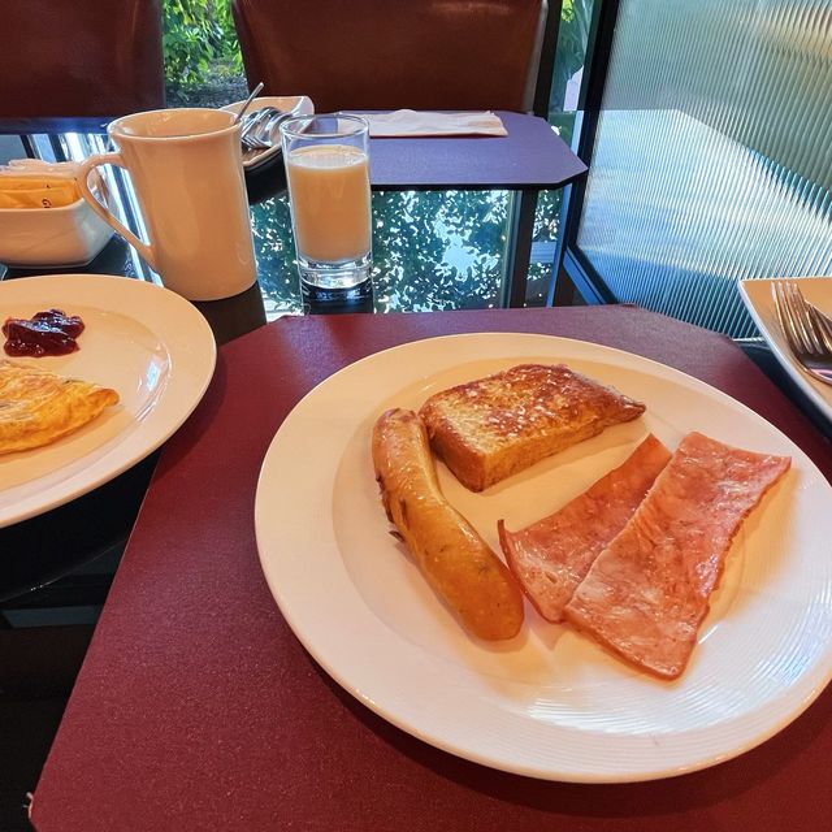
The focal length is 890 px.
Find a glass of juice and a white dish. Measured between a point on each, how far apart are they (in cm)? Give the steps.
Glass of juice: pixel (329, 199), depth ≈ 53.7 cm
White dish: pixel (280, 104), depth ≈ 78.4 cm
Difference in the image plane ≈ 15.8 cm
Depth difference = 78.4 − 53.7 = 24.7 cm
Total distance = √(difference in the image plane² + depth difference²) = √(15.8² + 24.7²) = 29.3 cm
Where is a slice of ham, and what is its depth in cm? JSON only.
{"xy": [671, 555], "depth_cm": 38.0}
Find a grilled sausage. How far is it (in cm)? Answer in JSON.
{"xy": [442, 531], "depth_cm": 37.2}
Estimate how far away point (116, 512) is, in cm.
42.9
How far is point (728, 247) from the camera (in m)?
0.682
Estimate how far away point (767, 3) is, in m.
0.714
